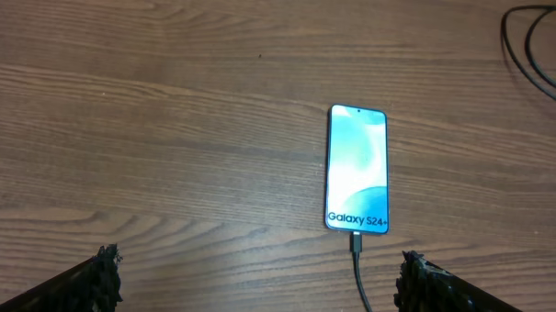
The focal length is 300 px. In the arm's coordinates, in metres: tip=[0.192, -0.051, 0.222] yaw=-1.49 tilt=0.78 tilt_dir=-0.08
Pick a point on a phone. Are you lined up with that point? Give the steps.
Phone: at (357, 187)
Spot straight below the gripper: (225, 264)
Gap right in the picture ≈ 0.149 m
Gap up in the picture ≈ 0.087 m
Picture right, in the arm's axes = (cos(yaw), sin(yaw)) = (cos(-1.49), sin(-1.49)) = (0.081, -0.997)
Picture up, in the arm's axes = (-sin(yaw), cos(yaw)) = (0.997, 0.081)
Move = gap right × picture right + gap up × picture up = 0.149 × (0.081, -0.997) + 0.087 × (0.997, 0.081) = (0.099, -0.142) m
Goal = tip + move = (0.192, -0.051) + (0.099, -0.142) = (0.291, -0.193) m
Length of the move = √(0.099² + (-0.142)²) = 0.173 m
Lined up (within 0.02 m)? 0.173 ≥ 0.02, so no
